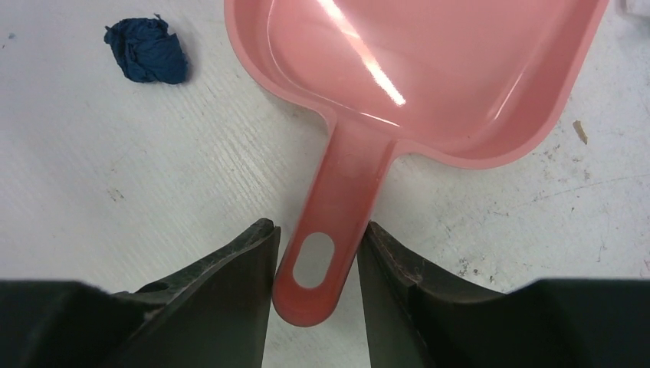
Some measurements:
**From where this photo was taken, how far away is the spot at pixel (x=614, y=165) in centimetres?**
16.0 cm

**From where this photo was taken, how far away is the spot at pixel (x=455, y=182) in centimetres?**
16.4 cm

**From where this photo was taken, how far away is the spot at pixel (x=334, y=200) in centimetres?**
12.6 cm

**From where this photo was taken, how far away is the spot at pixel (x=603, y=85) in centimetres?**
15.4 cm

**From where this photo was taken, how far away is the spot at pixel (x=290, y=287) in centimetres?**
12.3 cm

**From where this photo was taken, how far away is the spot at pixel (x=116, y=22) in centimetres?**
15.3 cm

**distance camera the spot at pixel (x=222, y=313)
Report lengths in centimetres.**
6.8 cm

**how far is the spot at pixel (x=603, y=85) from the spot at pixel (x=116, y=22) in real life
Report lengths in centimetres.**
22.9 cm

